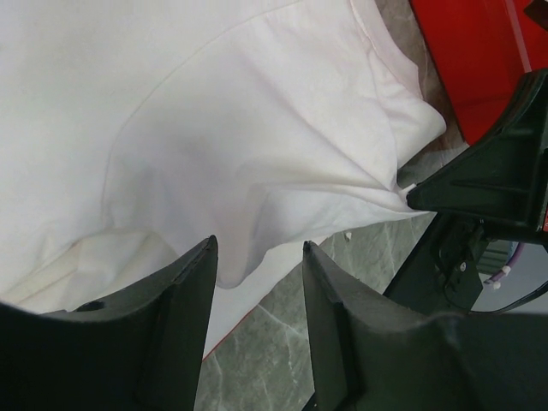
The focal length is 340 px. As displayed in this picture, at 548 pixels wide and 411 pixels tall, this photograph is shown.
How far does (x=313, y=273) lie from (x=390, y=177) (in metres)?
0.187

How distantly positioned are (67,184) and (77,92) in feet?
0.153

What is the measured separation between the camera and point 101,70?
17.1 centimetres

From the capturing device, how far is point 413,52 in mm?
310

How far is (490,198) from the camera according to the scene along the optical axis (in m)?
0.238

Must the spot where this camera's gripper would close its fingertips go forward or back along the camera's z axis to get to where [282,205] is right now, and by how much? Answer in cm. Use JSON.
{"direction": "forward", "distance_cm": 4.1}

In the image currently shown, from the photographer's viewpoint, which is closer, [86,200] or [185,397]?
[185,397]

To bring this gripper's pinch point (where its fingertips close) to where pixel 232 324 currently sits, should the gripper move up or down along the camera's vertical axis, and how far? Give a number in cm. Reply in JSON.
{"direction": "down", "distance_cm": 5.9}

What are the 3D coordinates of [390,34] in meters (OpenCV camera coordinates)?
(0.103, -0.152, 0.292)

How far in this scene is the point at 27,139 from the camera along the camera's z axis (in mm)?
156

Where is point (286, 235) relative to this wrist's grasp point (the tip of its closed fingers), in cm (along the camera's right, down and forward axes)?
(1.4, -0.1, 4.6)

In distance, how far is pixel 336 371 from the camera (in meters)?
0.072

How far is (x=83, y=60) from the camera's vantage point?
0.546 ft

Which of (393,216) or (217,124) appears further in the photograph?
(393,216)

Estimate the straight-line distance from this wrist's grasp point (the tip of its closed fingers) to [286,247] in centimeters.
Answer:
7.6

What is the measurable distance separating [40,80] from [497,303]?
514 mm

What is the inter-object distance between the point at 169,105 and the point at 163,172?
1.52 inches

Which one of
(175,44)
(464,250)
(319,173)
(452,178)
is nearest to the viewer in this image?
(175,44)

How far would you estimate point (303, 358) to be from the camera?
0.259 m

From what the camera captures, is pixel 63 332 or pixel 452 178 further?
pixel 452 178

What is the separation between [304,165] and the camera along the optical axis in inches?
8.80

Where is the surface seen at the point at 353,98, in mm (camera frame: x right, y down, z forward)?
(62, -83, 256)

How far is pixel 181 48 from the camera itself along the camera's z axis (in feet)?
0.632

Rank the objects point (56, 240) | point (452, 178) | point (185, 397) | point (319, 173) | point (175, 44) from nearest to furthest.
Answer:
point (185, 397), point (56, 240), point (175, 44), point (319, 173), point (452, 178)

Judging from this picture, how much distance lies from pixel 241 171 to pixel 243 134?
24 millimetres

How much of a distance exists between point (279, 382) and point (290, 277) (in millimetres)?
78

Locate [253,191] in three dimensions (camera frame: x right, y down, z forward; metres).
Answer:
(-0.012, -0.010, 0.206)
